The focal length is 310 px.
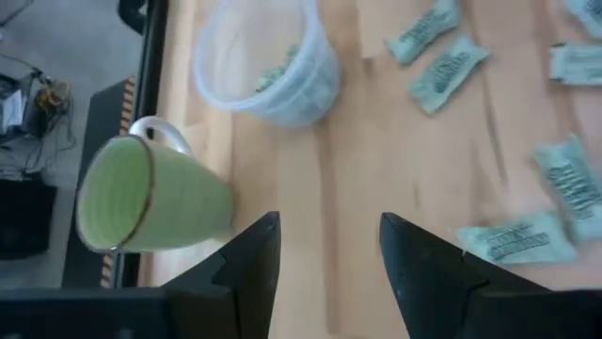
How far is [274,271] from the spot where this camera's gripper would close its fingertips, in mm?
29

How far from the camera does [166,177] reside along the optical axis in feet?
0.70

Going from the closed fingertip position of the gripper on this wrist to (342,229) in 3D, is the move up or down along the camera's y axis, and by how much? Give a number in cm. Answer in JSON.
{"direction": "down", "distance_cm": 2.5}

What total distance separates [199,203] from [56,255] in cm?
235.2

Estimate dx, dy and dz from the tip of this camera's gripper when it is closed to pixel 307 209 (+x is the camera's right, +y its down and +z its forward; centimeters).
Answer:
(-0.7, 1.2, 15.0)

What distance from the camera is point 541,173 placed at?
18.8cm

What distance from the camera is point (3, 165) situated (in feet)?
7.85

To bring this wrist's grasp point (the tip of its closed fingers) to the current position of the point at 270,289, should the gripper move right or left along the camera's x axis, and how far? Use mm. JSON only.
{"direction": "left", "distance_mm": 20}

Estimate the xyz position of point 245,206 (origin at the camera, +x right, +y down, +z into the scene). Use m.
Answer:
(-0.055, 0.032, 0.290)

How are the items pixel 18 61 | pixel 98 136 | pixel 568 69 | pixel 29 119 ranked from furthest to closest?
pixel 18 61 → pixel 29 119 → pixel 98 136 → pixel 568 69

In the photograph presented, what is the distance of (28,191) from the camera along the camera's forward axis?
200.6cm

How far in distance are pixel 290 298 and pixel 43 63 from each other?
3.55m

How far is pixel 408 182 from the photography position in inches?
8.85

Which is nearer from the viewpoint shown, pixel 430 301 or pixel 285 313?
pixel 430 301

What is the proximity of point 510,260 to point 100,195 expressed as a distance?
298mm

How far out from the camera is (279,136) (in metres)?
0.29

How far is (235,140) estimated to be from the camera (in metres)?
0.31

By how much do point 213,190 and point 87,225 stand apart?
0.10 m

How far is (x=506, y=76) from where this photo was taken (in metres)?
0.21

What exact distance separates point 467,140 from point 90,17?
3215mm

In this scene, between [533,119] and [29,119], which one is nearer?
[533,119]

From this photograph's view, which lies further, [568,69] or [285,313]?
[285,313]

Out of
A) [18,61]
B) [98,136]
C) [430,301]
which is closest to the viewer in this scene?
[430,301]

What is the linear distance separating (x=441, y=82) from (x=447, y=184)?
7.5 cm

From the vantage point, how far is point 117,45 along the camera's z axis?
7.183ft

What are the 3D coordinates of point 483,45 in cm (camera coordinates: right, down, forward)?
(13.1, -9.3, 22.0)

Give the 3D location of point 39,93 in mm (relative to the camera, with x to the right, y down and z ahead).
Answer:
(-2066, -622, 2358)
